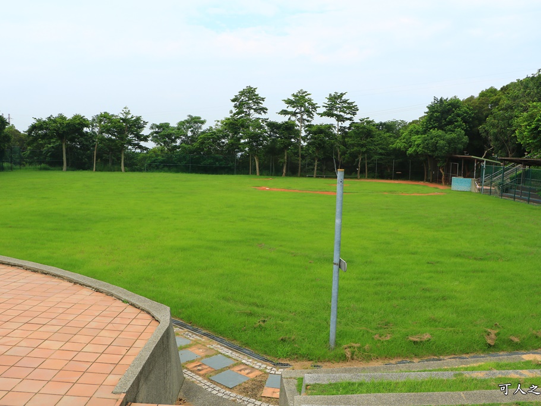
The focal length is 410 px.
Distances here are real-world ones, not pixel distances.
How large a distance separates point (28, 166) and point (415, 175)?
38.2 metres

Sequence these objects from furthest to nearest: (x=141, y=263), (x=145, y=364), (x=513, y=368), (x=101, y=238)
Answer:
(x=101, y=238)
(x=141, y=263)
(x=513, y=368)
(x=145, y=364)

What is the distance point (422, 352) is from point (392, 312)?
947 mm

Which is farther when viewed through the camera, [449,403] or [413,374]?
[413,374]

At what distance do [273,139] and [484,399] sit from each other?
1630 inches

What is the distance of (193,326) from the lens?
4988 mm

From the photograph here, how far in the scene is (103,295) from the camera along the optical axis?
4919mm

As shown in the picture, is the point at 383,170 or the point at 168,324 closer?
the point at 168,324

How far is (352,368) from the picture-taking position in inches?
156

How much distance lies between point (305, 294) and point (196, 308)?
5.17ft

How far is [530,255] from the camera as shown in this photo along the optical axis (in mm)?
8466

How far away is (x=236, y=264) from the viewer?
24.3 ft

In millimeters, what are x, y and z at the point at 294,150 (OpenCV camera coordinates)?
(2513, -5576, 43597)

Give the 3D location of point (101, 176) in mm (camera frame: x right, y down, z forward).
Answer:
(-12742, -1969, 31316)

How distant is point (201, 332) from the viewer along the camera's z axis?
15.8 ft

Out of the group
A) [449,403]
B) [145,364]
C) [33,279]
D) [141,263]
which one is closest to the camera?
[449,403]

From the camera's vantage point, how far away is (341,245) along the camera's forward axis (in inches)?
361

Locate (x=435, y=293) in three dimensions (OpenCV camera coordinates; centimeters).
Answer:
(243, 133, 606)

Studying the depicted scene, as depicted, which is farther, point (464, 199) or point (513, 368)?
point (464, 199)

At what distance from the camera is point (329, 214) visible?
46.2 ft

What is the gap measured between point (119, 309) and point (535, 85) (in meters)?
35.0

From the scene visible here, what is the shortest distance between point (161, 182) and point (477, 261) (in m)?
22.2

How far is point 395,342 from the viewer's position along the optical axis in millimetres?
4515
